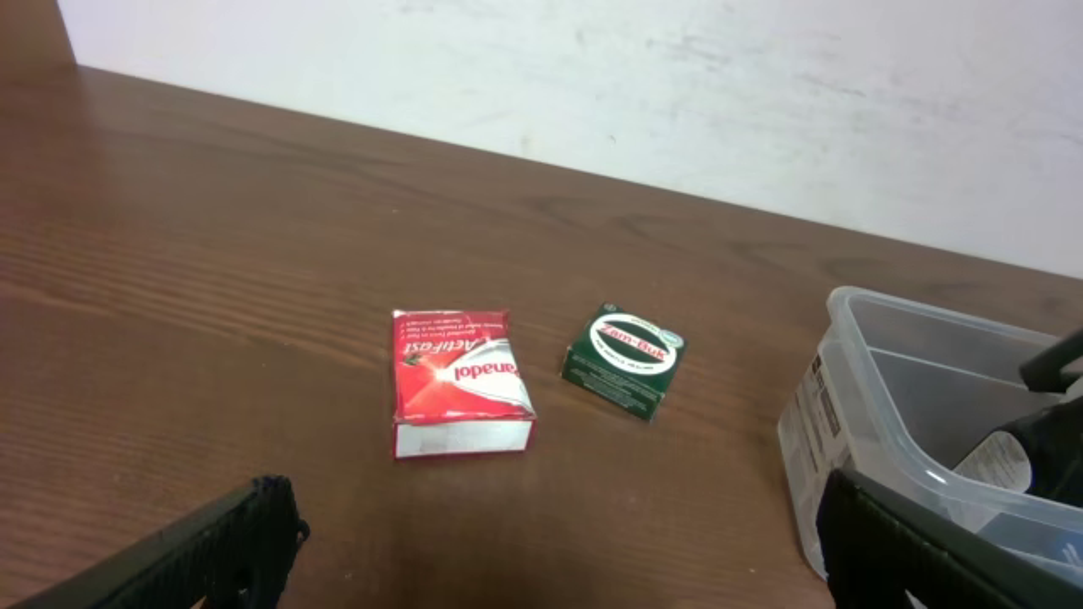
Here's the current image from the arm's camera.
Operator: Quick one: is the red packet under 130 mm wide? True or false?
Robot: True
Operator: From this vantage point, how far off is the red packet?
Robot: I'd say 267 mm.
